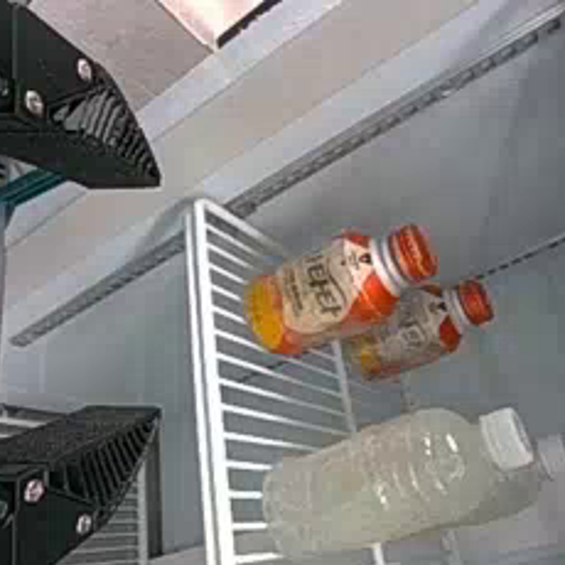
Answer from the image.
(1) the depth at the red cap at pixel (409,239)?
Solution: 348 millimetres.
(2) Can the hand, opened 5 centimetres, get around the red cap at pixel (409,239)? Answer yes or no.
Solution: Yes
